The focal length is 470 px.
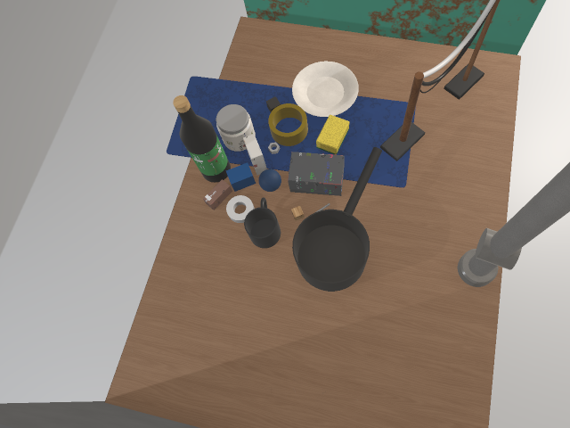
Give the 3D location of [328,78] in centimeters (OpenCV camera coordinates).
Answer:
(12.0, -37.2, 129.4)

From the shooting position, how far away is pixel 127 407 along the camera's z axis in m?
1.044

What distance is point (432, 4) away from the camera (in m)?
1.268

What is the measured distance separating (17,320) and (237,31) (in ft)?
4.386

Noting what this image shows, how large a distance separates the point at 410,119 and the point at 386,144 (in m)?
0.112

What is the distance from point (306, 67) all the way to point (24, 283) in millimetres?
1378

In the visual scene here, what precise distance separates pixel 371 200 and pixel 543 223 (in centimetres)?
50.0

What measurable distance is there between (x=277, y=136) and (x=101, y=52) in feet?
4.736

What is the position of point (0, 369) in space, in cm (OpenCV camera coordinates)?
(-102.4, 56.1, 175.4)

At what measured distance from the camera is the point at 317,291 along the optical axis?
1092 mm

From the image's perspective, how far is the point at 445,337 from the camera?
1.024m

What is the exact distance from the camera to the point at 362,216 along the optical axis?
114.7 centimetres

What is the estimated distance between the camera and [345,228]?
1135 millimetres

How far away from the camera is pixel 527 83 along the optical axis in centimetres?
195.9

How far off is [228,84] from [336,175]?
442 mm

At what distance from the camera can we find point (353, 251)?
3.649ft

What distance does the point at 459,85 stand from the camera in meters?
1.233

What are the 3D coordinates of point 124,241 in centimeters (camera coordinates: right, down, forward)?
(-63.0, 10.7, 188.6)
